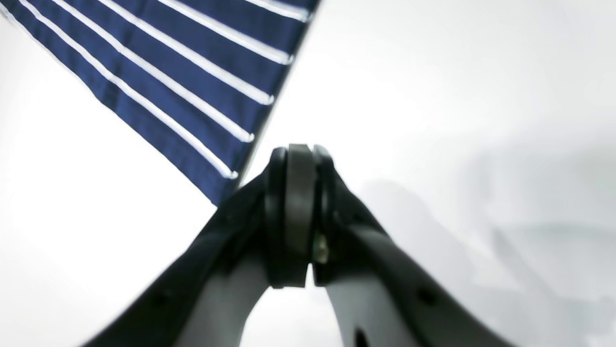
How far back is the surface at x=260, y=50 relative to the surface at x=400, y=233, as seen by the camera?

approx. 2.1 inches

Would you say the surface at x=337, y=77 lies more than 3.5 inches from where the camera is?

yep

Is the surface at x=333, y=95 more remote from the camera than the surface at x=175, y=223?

nope

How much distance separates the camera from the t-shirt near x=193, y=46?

approx. 10.8 inches

